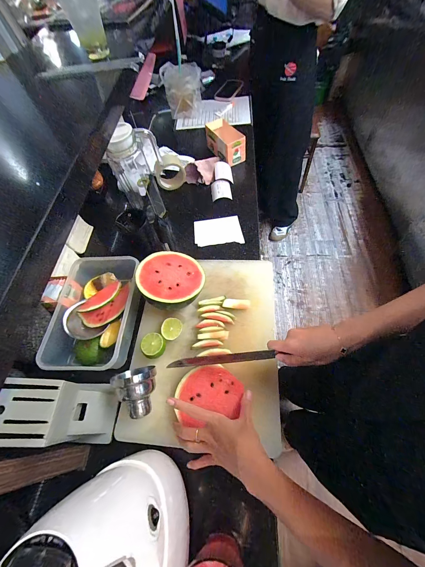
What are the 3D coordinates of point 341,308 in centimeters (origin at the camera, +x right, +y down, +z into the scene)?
(76.9, 14.6, 140.2)

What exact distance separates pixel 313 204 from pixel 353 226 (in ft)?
1.121

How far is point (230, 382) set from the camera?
44.6 centimetres

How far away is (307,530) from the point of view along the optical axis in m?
0.260

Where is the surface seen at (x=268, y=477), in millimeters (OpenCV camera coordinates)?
(72, 248, 302)

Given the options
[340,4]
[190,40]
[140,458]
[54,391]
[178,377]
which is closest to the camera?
[54,391]

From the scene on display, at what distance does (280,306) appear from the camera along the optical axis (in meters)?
1.457

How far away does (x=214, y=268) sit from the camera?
1.916ft

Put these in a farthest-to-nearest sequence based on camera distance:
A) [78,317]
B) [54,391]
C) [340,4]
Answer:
[340,4] > [78,317] > [54,391]

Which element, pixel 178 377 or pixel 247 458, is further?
pixel 178 377

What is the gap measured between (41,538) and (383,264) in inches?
70.97

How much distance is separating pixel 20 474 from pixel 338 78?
2694 millimetres

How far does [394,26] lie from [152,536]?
287.8 cm

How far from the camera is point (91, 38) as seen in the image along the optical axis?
547mm

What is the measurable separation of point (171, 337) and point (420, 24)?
2.632 meters

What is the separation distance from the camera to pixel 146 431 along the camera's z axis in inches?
17.05

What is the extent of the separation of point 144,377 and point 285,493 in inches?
10.31

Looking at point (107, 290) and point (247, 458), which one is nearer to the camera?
point (247, 458)

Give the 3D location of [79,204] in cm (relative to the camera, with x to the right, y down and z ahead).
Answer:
(-43.8, -26.1, 77.3)

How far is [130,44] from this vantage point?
1.041 meters

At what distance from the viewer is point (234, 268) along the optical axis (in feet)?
1.902

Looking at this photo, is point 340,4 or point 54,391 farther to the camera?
point 340,4

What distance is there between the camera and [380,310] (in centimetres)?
37.1
